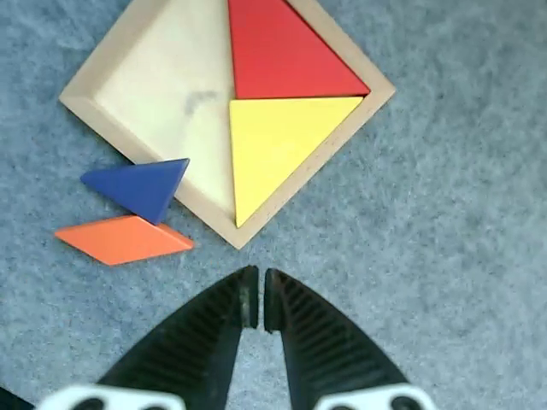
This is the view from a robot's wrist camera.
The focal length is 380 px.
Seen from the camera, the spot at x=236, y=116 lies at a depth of 0.195 m.
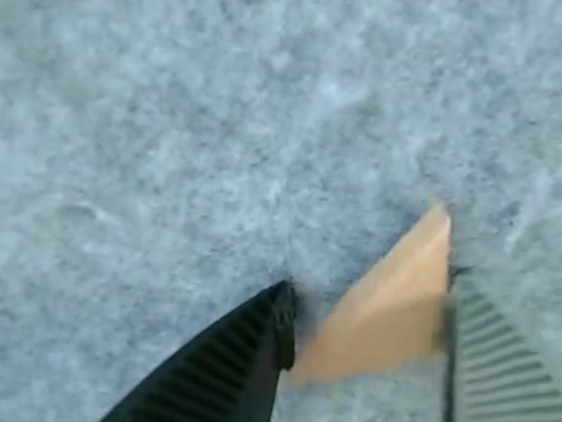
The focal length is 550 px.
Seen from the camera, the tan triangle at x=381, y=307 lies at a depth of 0.110 m.
